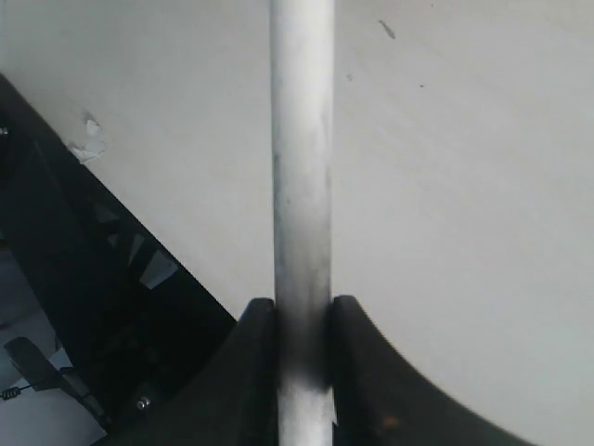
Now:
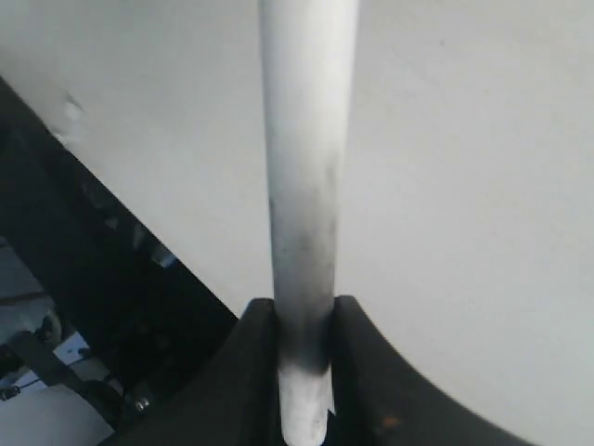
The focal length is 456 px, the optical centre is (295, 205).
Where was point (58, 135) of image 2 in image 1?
[74, 149]
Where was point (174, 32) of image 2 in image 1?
[197, 64]
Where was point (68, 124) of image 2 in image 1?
[86, 140]
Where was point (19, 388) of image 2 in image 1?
[19, 390]
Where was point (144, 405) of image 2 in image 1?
[145, 404]
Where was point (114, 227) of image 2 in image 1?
[114, 241]
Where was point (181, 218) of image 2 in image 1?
[189, 228]
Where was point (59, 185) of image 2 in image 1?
[70, 197]
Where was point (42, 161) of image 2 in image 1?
[57, 173]
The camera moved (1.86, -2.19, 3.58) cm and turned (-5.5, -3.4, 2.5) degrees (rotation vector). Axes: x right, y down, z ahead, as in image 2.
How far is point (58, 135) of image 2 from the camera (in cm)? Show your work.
Match in image 1: (74, 149)
Lens distortion: small
Without the rotation = (74, 149) rotated by (5.5, 3.4, -2.5) degrees = (100, 115)
Parallax in x = 100 - 58 = 42 px
Pixels from centre = 100 - 295 = -195 px
Depth = (focal length · move right - pixels from centre · move ahead) / parallax = (456 · 1.86 - (-195) · 3.58) / 42 = (848.16 - (-698.1)) / 42 = 1546.26 / 42 = 36.8 cm
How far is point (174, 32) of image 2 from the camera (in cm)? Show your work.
Match in image 1: (197, 64)
Lens distortion: small
Without the rotation = (197, 64) rotated by (5.5, 3.4, -2.5) degrees = (215, 20)
Parallax in x = 215 - 174 = 41 px
Pixels from centre = 215 - 295 = -80 px
Depth = (focal length · move right - pixels from centre · move ahead) / parallax = (456 · 1.86 - (-80) · 3.58) / 41 = (848.16 - (-286.4)) / 41 = 1134.56 / 41 = 27.7 cm
